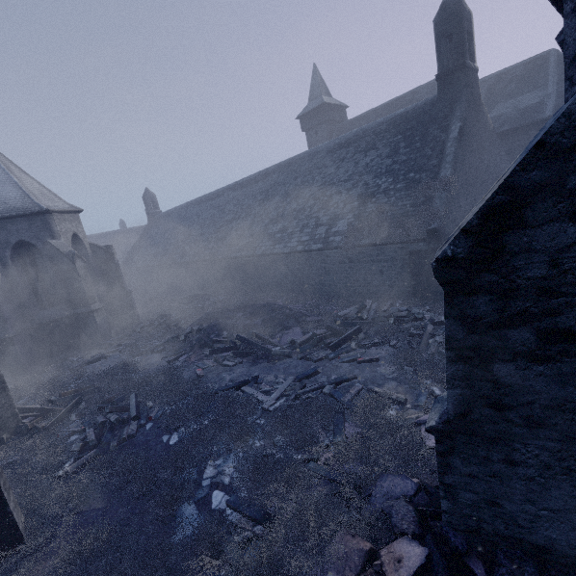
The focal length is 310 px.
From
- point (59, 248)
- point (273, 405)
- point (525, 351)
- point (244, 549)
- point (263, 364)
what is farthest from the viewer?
point (59, 248)

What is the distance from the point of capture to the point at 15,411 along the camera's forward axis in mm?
9257

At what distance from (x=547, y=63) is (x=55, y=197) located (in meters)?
32.3

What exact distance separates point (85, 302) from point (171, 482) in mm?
13041

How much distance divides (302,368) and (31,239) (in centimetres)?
1487

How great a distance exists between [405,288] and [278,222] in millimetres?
9740

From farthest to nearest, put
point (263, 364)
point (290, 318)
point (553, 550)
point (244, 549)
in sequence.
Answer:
point (290, 318) > point (263, 364) > point (244, 549) > point (553, 550)

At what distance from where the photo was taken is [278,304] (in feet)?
52.8

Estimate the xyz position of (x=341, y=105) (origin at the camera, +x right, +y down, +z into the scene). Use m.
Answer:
(5.93, -20.27, 34.11)

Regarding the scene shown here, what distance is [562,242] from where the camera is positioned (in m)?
2.44

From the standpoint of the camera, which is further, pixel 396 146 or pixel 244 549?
pixel 396 146

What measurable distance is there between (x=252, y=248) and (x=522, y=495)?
1880 centimetres

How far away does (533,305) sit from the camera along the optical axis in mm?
2655

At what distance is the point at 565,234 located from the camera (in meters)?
2.41

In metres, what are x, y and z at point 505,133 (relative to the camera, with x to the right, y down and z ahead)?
(15.00, -10.69, 21.24)

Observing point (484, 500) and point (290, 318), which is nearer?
point (484, 500)

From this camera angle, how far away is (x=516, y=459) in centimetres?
311

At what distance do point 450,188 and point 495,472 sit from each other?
1105 cm

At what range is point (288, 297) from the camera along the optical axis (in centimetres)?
1767

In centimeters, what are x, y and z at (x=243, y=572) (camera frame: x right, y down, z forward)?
(-60, 382, 416)

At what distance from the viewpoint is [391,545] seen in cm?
395

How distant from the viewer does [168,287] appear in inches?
1312

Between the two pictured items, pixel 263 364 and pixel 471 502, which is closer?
pixel 471 502
